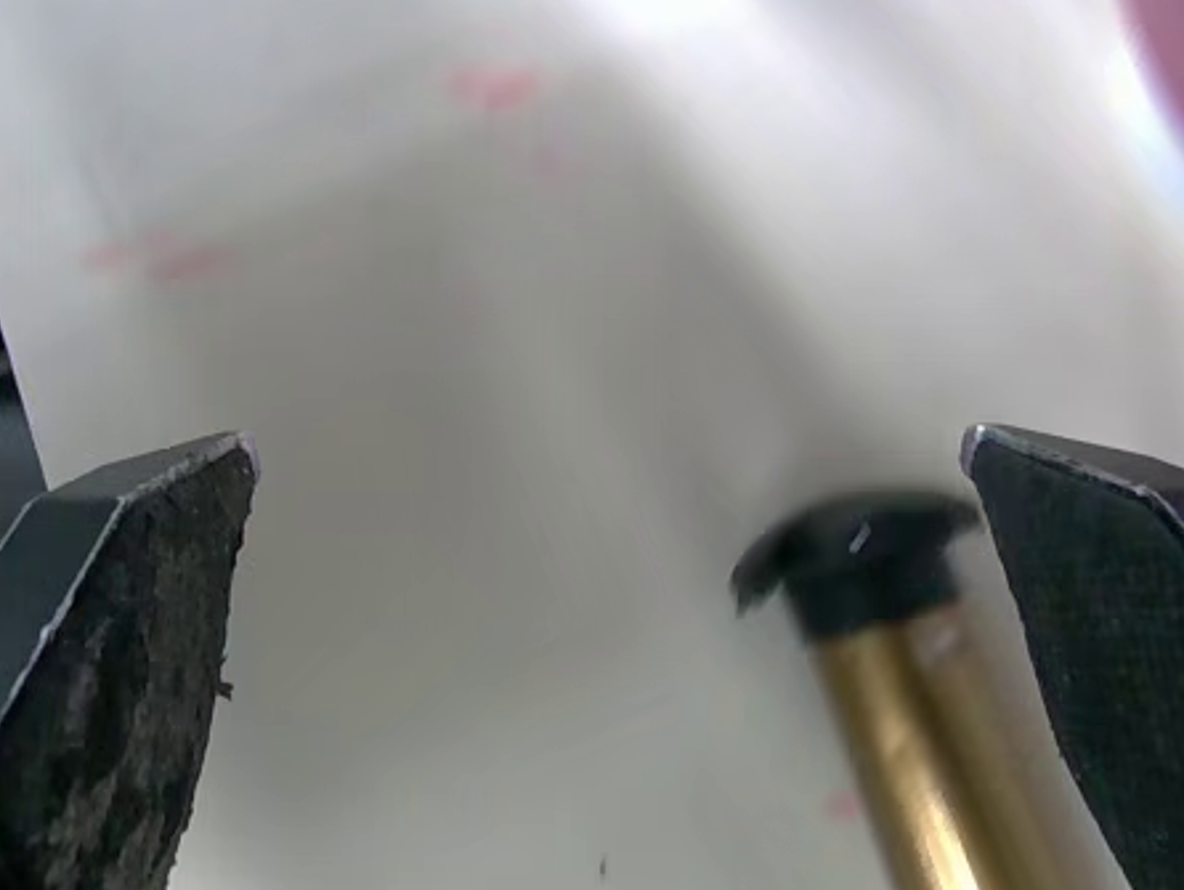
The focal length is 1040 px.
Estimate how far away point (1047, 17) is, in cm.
23.7
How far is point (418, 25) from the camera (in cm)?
25.6
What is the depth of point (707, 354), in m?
0.219
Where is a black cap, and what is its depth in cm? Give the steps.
Pixel: (856, 564)
Opposite edges: (842, 497), (873, 626)
Size in pixels = √((873 − 842)² + (626 − 497)²) = 133 px
Actual size ≈ 2.6 cm
Distance = focal length × actual size ÷ size in pixels = 1040 × 2.6 ÷ 133 = 20.3 cm
